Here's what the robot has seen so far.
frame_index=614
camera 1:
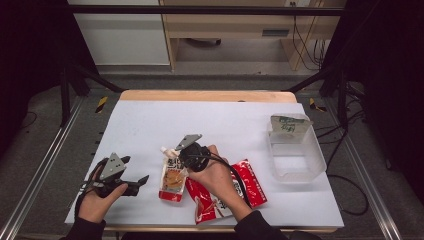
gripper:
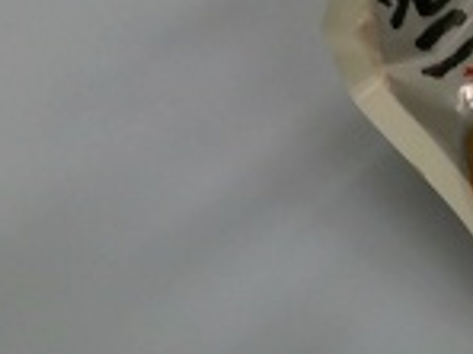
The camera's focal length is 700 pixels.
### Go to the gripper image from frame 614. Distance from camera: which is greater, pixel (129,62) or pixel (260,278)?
Pixel (129,62) is the farther one.

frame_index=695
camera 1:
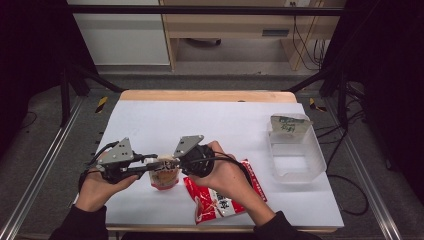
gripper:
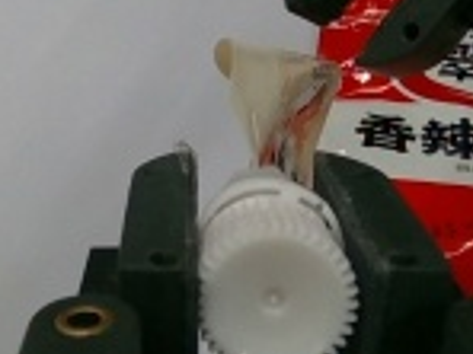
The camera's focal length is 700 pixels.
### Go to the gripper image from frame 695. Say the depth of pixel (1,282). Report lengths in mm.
Approximately 281 mm.

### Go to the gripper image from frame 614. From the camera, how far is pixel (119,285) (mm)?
Close to 189 mm.

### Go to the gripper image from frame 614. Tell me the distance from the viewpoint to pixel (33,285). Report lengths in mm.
The camera is 191 mm from pixel (33,285).

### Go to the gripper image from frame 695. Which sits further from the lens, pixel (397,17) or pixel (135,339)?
Pixel (397,17), I'd say.

